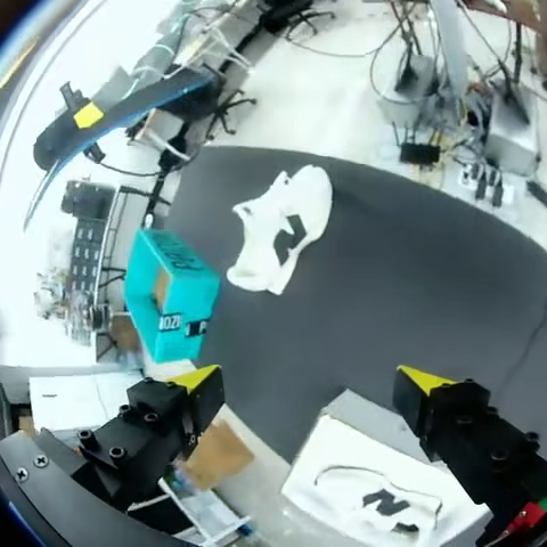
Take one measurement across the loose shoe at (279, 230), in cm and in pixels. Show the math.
True size ≈ 25.9 cm
Endpoints: (274, 294), (285, 171)
Apparent size = √((285 - 274)² + (294 - 171)²) = 123 px
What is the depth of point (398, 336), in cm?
39.5
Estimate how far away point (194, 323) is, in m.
0.613
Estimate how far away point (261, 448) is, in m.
1.502
